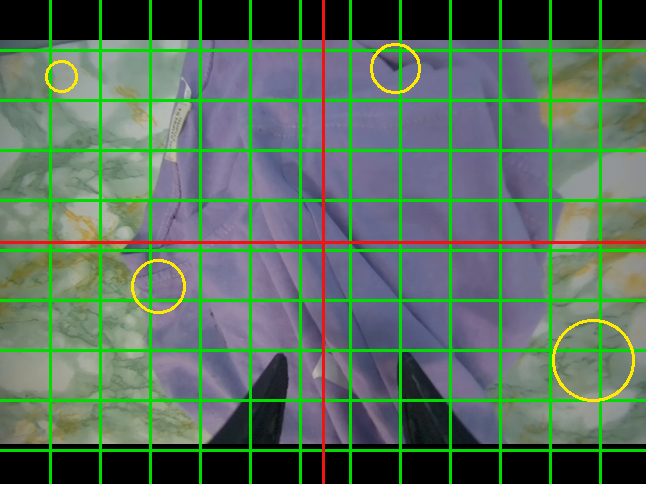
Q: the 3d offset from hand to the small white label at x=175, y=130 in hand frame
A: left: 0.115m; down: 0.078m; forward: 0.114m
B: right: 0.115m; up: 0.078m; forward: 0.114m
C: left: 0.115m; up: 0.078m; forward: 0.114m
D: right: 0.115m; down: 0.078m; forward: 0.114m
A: C: left: 0.115m; up: 0.078m; forward: 0.114m
